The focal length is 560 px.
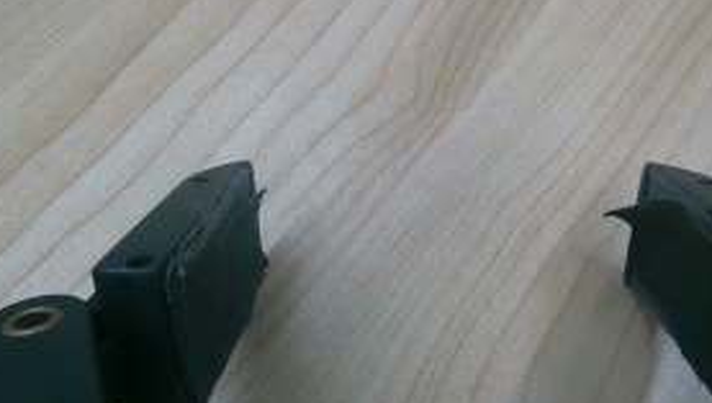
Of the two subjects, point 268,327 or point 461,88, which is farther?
point 461,88

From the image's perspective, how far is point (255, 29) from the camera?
133 mm

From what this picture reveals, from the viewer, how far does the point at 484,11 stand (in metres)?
0.131

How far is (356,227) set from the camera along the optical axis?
109mm

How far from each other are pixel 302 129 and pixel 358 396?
0.183 ft

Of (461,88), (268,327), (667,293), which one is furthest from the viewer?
(461,88)

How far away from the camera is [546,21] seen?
129mm

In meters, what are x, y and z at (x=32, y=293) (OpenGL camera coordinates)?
(-0.060, -0.017, -0.109)

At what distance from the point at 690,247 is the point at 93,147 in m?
0.113

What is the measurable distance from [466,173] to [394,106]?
0.022 metres

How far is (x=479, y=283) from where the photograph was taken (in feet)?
0.335

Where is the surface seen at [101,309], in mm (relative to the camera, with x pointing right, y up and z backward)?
(-30, -13, -68)

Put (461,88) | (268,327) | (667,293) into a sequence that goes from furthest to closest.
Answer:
(461,88) → (268,327) → (667,293)

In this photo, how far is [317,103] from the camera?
123mm

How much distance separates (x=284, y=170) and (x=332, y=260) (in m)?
0.022

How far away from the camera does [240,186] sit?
89 millimetres

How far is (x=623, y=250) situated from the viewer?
0.337 ft

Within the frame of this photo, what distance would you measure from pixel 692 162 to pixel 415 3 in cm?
7.2

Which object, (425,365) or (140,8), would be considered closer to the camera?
(425,365)

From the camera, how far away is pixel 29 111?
12.7 cm

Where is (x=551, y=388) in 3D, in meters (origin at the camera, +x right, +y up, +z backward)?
(0.034, -0.032, -0.093)

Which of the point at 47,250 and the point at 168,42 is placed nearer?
the point at 47,250

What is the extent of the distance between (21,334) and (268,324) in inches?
1.70
